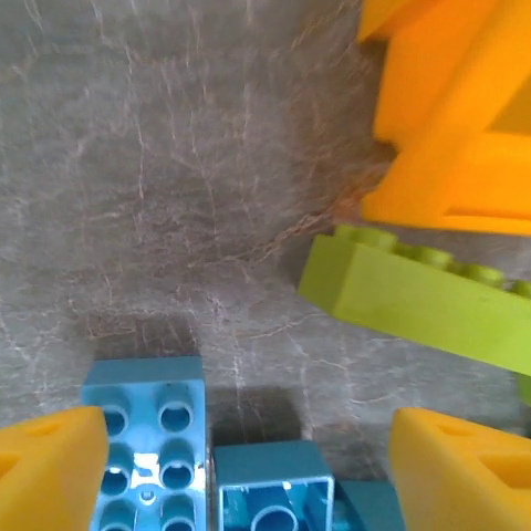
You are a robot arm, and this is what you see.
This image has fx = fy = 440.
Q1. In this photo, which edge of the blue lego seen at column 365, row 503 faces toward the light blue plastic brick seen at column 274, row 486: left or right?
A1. left

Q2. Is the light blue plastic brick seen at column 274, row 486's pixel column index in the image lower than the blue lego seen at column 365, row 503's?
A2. yes

